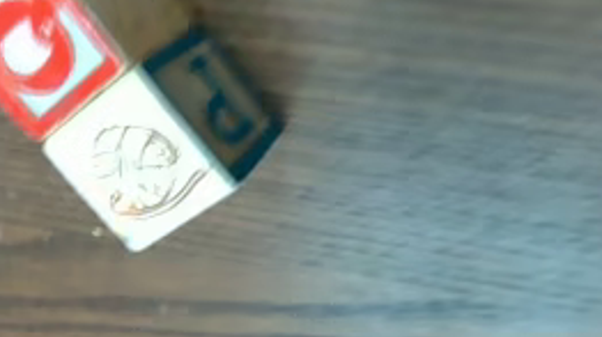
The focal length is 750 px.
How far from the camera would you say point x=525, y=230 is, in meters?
0.16
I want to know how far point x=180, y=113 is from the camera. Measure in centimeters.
14
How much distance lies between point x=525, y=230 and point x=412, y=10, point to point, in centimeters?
5
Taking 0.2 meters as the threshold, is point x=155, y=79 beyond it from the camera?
no
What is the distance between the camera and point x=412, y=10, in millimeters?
145
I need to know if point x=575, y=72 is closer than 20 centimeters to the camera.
yes
